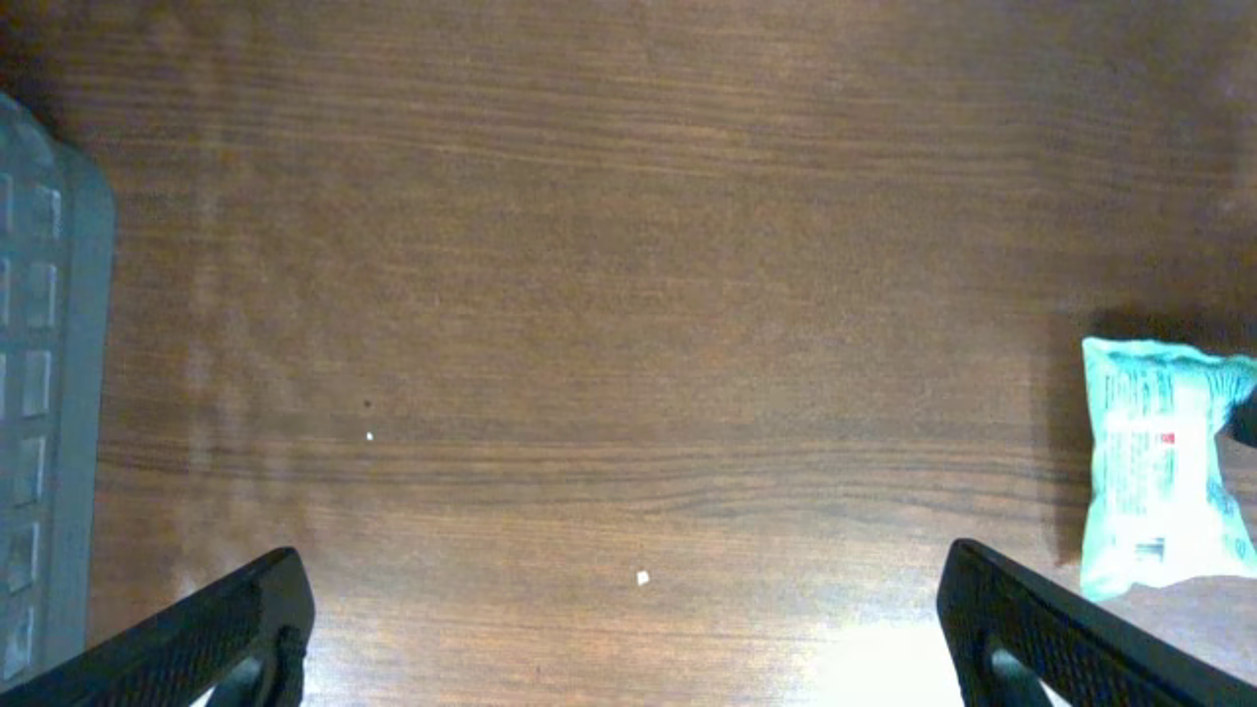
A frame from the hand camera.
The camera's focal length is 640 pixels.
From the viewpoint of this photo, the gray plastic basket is twenty-seven centimetres away.
